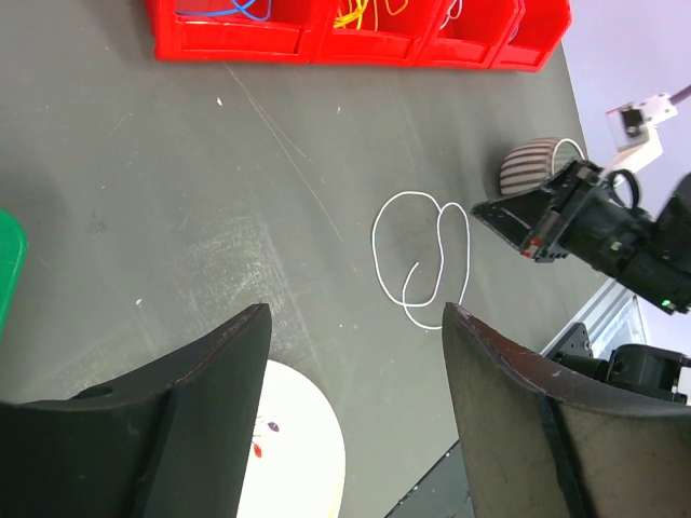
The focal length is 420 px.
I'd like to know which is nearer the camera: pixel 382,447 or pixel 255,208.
Pixel 255,208
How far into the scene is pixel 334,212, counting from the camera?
38.1 cm
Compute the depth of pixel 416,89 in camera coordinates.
45.1 cm
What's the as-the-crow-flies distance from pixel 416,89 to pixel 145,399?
44.7 cm
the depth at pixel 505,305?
53.2 cm
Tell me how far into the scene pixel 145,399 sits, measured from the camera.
6.8 cm
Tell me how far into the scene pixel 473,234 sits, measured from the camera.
49.8 cm
